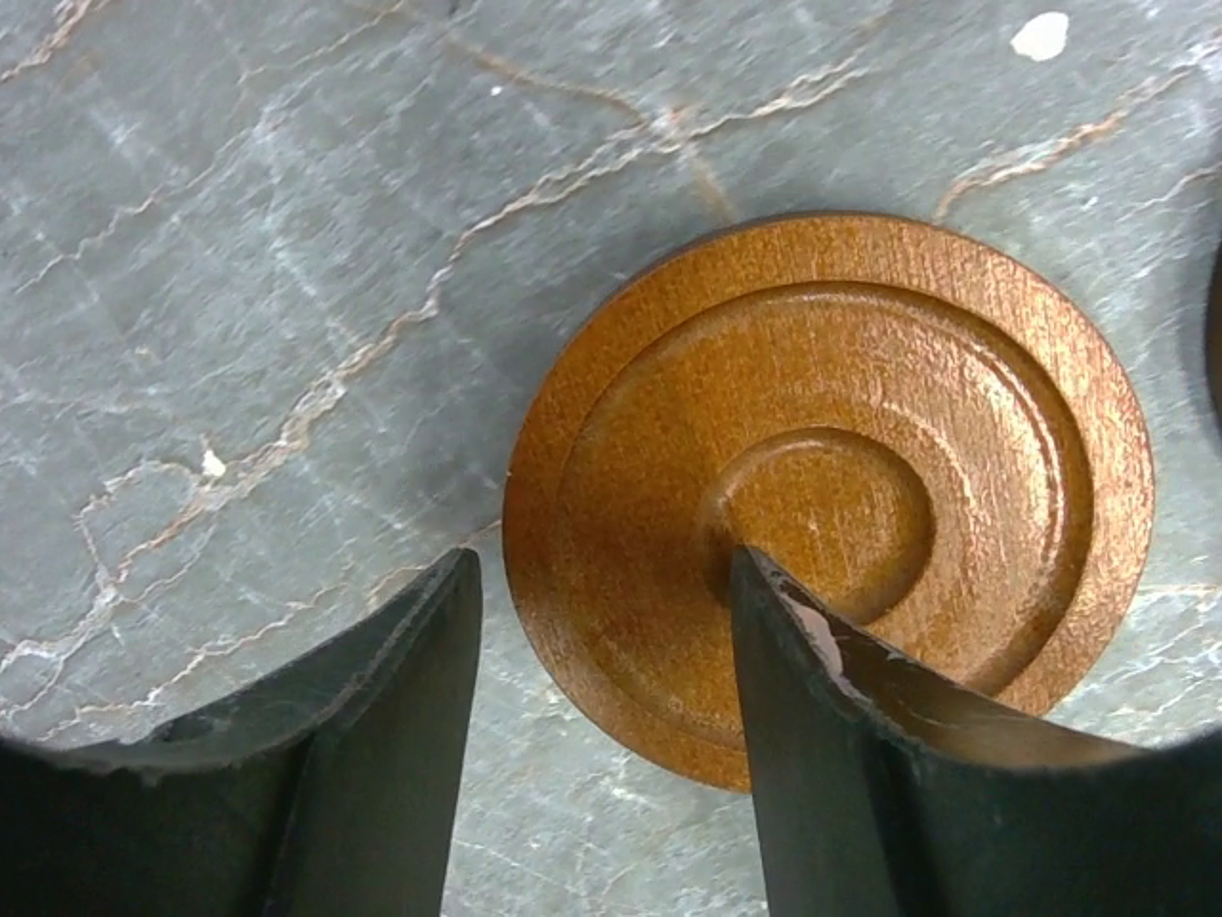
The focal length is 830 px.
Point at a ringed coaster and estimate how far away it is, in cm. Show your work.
Pixel: (839, 400)
Edge pixels: (509, 567), (1138, 407)
Apparent span = √((1138 - 509)² + (567 - 407)²) = 649 px
Real span ≈ 11.0 cm
Depth = focal length · real span / apparent span = 830 · 11.0 / 649 = 14.1 cm
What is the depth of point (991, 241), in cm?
13.3
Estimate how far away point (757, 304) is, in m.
0.134
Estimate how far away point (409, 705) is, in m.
0.093
